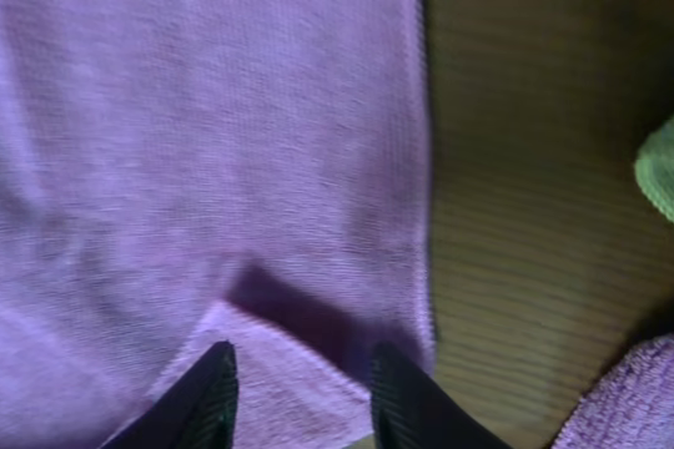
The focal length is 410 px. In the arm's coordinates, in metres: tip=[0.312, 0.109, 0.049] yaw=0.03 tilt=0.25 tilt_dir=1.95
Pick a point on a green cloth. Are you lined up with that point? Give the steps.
Green cloth: pixel (669, 160)
Where the gripper would land: (313, 283)
Gap right in the picture ≈ 0.103 m
Gap up in the picture ≈ 0.048 m
Picture right, in the arm's axes = (cos(yaw), sin(yaw)) = (cos(0.03), sin(0.03)) = (1.000, 0.030)
Picture up, in the arm's axes = (-sin(yaw), cos(yaw)) = (-0.030, 1.000)
Move = gap right × picture right + gap up × picture up = 0.103 × (1.000, 0.030) + 0.048 × (-0.030, 1.000) = (0.102, 0.051) m
Target = tip + move = (0.312, 0.109) + (0.102, 0.051) = (0.414, 0.160) m
Distance to move = √(0.102² + 0.051²) = 0.114 m
Lined up (within 0.02 m)? 0.114 ≥ 0.02, so no
